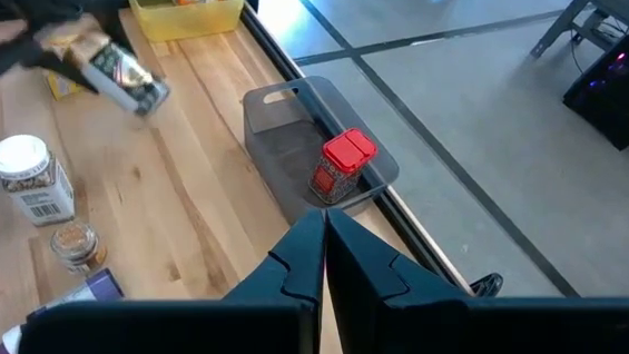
Which object has the greater depth, the yellow bin at (185, 12) or the spot at (615, 197)?
The spot at (615, 197)
Which object has the greater depth, the white-lidded spice jar at (30, 179) or the spot at (218, 182)?
The spot at (218, 182)
Which object has the greater depth, the spot at (208, 249) or the spot at (205, 38)?
The spot at (205, 38)
Which object has the greater depth, the spot at (241, 87) or the spot at (345, 171)?
The spot at (241, 87)
Give me the direct distance from the yellow bin at (185, 12) to the white-lidded spice jar at (30, 179).
38.1 centimeters
